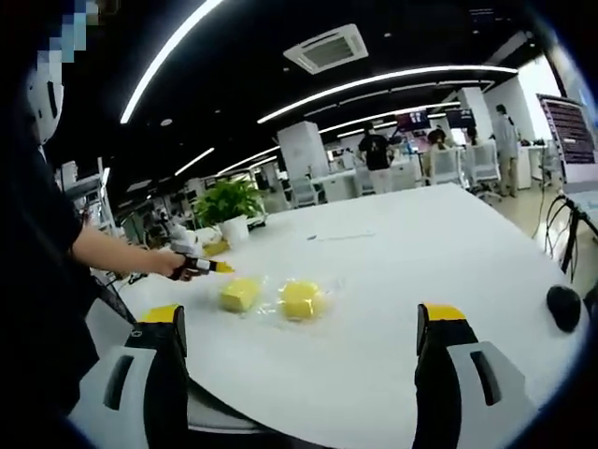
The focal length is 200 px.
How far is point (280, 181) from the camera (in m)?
5.779
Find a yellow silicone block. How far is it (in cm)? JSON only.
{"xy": [237, 296], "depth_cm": 38.3}
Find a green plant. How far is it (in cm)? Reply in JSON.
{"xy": [229, 200], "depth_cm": 90.3}
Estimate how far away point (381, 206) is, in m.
0.859
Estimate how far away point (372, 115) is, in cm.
536.7
